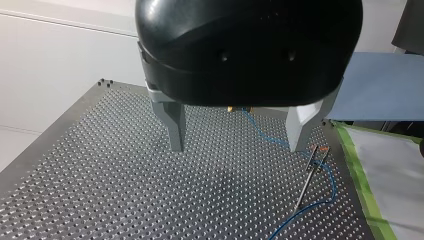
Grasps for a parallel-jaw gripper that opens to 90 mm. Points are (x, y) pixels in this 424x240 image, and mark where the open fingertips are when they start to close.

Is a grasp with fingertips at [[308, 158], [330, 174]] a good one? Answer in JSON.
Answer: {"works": true}

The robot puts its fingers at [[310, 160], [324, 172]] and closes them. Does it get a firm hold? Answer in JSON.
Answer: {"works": true}

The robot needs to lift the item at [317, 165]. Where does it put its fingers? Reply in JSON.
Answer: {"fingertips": [[311, 162], [323, 171]]}

